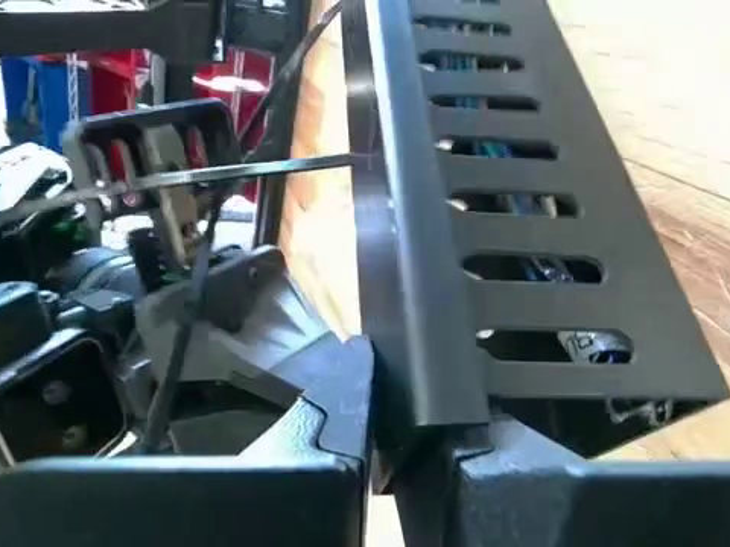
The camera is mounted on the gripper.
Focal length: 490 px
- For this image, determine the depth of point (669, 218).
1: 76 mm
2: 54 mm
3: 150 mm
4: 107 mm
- 3
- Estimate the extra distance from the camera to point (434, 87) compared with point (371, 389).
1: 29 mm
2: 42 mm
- 1
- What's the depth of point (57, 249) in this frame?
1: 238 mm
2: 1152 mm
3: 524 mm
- 1
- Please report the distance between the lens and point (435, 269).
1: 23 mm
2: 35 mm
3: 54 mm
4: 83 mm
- 4
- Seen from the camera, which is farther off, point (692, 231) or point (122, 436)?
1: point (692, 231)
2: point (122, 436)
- 2
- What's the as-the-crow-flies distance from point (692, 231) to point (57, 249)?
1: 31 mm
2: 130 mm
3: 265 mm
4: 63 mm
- 3
